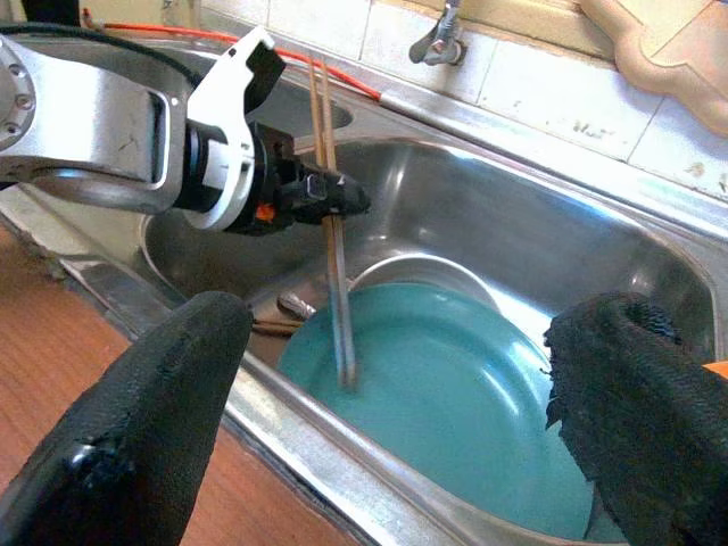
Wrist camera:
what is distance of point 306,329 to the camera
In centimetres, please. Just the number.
35.9

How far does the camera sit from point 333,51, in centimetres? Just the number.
67.0

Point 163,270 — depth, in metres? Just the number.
0.293

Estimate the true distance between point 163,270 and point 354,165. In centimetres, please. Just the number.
25.1

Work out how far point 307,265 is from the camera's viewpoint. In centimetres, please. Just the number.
48.7

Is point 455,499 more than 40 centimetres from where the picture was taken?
No

